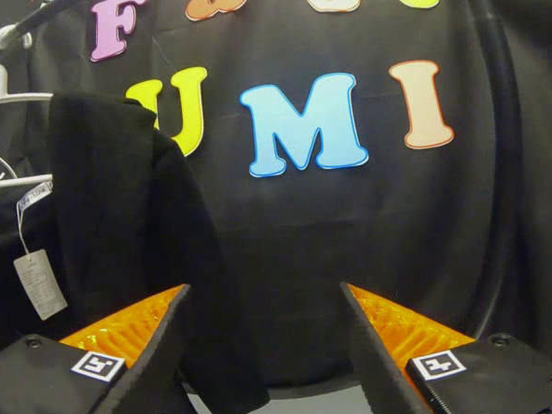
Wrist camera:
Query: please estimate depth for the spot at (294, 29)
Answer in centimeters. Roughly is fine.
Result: 78
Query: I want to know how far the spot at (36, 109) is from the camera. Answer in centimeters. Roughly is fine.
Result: 86
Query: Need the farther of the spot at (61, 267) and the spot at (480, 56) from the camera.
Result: spot at (480, 56)
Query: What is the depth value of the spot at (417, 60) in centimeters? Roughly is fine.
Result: 75
